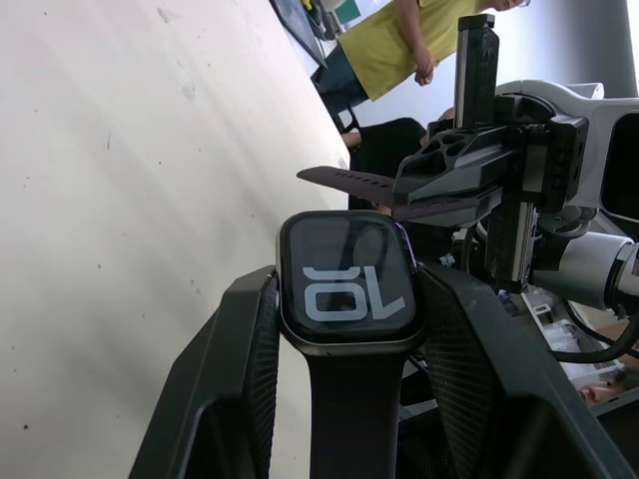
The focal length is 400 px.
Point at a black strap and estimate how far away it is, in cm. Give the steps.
Pixel: (355, 389)
Opposite edges: (312, 418), (397, 417)
Apparent span = sqrt((397 - 312)^2 + (418 - 417)^2) = 85 px
Actual span ≈ 2.0 cm
Distance = focal length * actual span / apparent span = 400 * 2.0 / 85 = 9.4 cm
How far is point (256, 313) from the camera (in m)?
0.074
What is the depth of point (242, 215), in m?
0.242
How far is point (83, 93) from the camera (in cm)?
16.5
